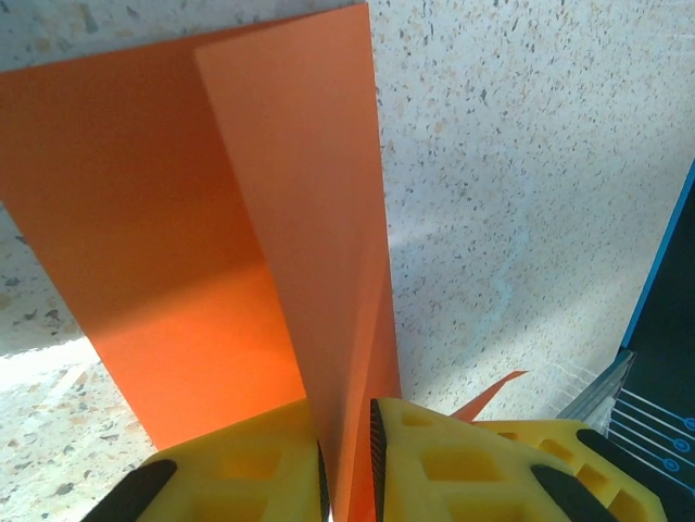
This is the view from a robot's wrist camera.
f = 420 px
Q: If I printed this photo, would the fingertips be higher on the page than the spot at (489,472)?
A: Yes.
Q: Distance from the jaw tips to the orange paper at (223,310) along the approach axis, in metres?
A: 0.027 m ahead.
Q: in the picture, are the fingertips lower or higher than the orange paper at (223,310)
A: In the picture, the fingertips appear lower than the orange paper at (223,310).
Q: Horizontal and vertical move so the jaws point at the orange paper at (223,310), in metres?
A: Move 0.035 m to the left and 0.009 m up.
